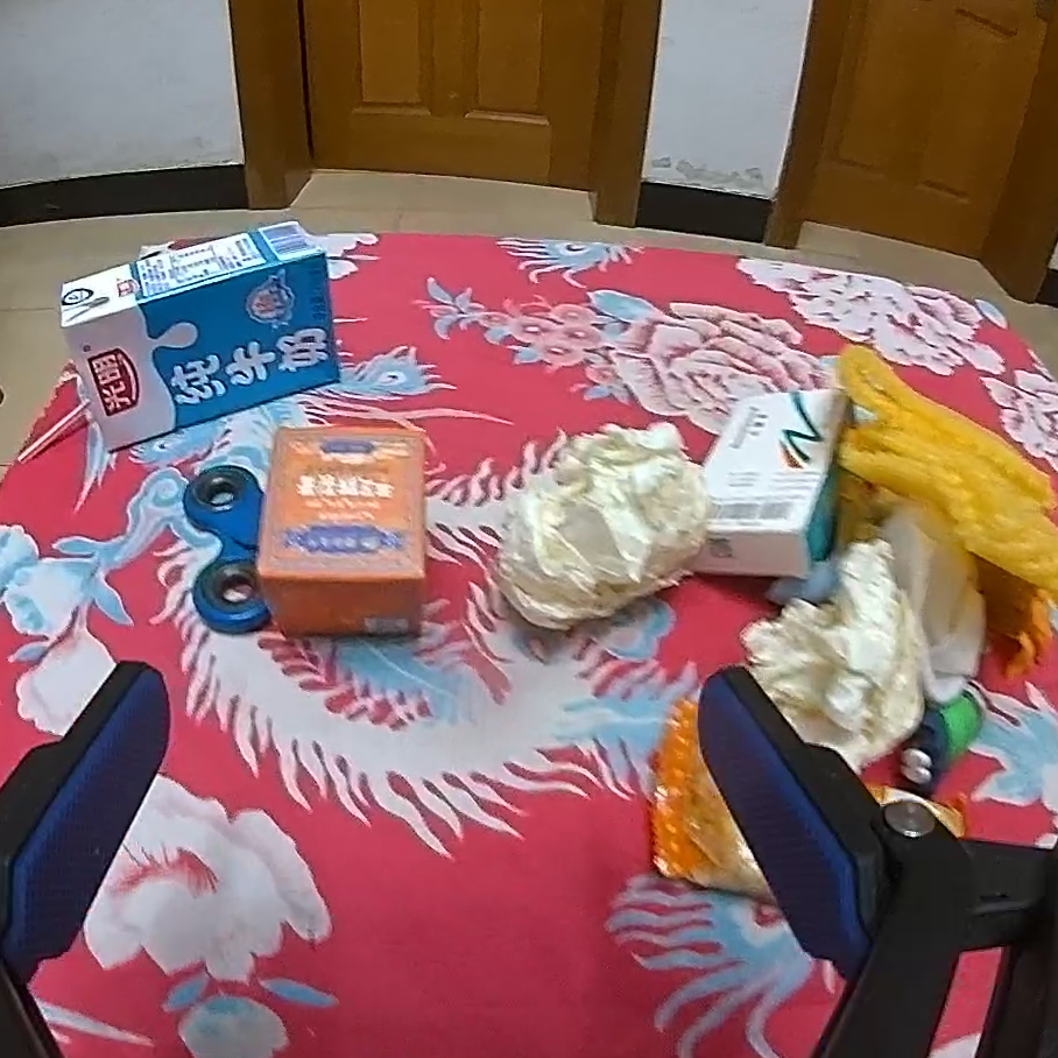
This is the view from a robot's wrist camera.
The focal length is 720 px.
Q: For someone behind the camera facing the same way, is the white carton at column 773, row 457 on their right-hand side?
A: yes
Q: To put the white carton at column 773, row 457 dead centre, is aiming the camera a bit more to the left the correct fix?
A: no
